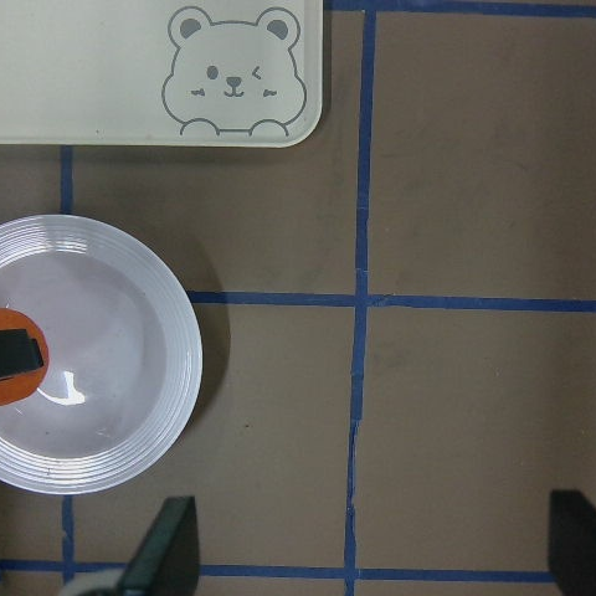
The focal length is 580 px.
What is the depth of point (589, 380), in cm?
49.6
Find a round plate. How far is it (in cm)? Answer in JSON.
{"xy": [116, 397], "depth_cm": 48.7}
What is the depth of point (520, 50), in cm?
47.1
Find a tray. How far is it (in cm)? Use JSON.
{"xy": [212, 73], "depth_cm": 46.7}
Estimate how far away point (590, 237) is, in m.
0.486
